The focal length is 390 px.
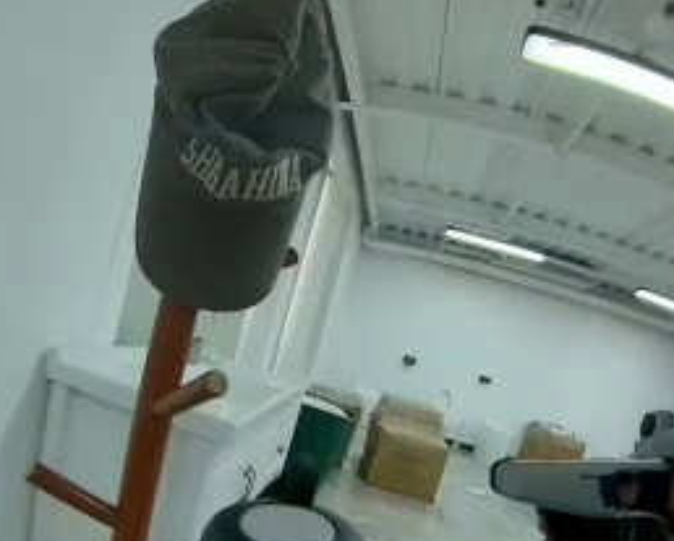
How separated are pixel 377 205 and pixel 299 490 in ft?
16.244

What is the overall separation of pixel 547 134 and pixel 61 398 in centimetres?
331.8

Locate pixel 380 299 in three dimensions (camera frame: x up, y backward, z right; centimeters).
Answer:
(-37.0, -525.3, 57.2)

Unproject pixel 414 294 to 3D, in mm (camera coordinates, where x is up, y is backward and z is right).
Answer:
(-293, -5222, 1014)

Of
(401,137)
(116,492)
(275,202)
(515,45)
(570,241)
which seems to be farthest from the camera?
(570,241)

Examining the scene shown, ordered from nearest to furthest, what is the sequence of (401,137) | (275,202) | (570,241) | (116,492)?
(275,202)
(116,492)
(401,137)
(570,241)

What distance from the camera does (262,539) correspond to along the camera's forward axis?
0.272ft

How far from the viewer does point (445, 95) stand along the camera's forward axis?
303.1 centimetres

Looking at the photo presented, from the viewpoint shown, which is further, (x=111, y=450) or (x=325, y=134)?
(x=111, y=450)

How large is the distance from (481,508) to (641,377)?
11.645 feet

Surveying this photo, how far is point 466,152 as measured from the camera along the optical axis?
3749 mm

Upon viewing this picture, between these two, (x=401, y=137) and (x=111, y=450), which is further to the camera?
(x=401, y=137)

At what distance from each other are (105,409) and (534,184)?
4.125 m

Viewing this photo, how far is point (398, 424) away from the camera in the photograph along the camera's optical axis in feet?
10.041

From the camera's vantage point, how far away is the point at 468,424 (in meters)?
4.890

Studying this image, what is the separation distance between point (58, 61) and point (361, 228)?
15.389 ft

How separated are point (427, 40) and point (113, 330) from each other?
2.566 meters

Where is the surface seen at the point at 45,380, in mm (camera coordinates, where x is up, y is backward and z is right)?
(-248, -796, -726)

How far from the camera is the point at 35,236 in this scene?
2.377ft

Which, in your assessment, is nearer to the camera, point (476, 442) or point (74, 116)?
point (74, 116)

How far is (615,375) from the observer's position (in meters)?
4.832

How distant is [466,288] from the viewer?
17.059 ft

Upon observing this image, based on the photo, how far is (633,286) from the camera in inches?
181.67
